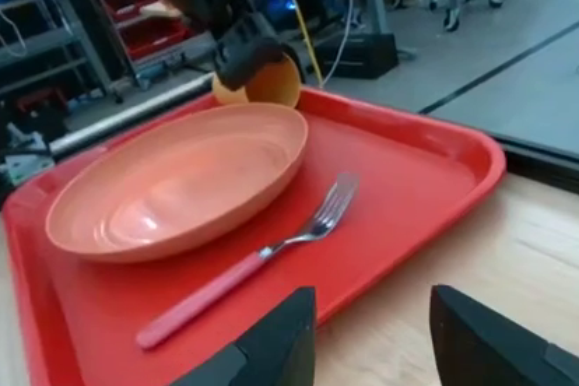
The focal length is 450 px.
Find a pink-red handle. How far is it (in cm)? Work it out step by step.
Location: (196, 302)
Endpoints: (139, 345), (260, 254)
Apparent span = √((260 - 139)² + (345 - 254)²) = 151 px
True span ≈ 9.6 cm
Distance from the camera = focal length × true span / apparent span = 450 × 9.6 / 151 = 28.6 cm
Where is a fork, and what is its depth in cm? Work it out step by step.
Location: (320, 224)
Endpoints: (149, 349), (357, 186)
Apparent span = √((357 - 149)² + (349 - 186)²) = 264 px
True span ≈ 19.0 cm
Distance from the camera = focal length × true span / apparent span = 450 × 19.0 / 264 = 32.4 cm
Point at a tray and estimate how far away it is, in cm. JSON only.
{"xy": [427, 162], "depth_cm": 38.2}
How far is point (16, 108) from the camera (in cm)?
334.9
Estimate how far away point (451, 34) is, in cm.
333.1
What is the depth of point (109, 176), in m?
0.465
